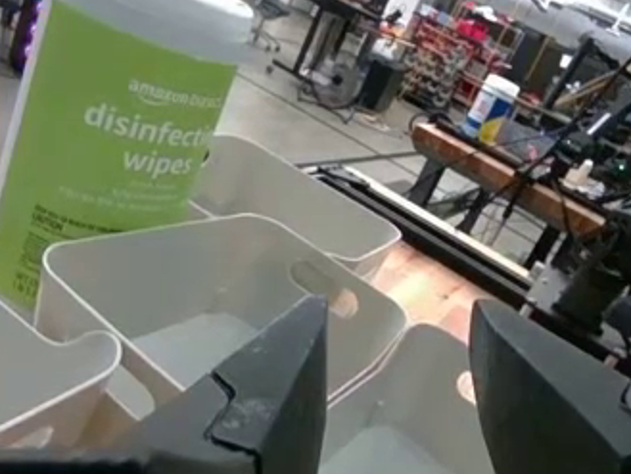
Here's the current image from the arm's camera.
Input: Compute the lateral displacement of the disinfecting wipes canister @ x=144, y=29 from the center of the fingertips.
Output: Left by 10.8 centimeters.
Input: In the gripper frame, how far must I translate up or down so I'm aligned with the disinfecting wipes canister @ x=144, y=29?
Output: Up by 4.4 centimeters.
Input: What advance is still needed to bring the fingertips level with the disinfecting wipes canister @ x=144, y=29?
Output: 21.4 centimeters.
